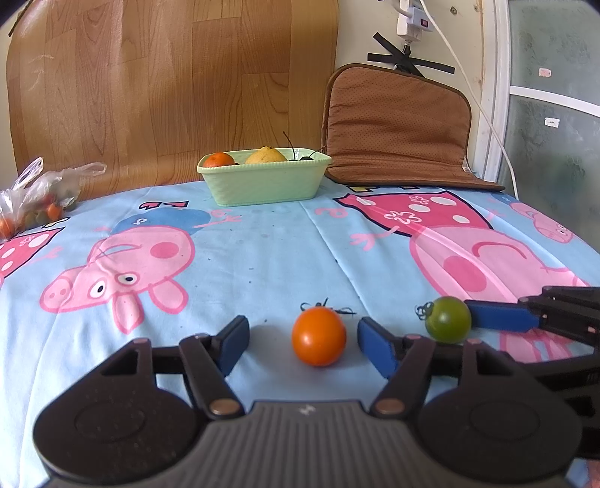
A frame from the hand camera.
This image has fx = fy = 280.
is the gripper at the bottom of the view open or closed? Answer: it's open
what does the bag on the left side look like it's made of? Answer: it looks like thin clear plastic.
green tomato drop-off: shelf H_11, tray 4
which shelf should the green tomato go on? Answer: shelf H_11
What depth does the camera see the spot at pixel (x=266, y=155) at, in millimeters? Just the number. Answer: 352
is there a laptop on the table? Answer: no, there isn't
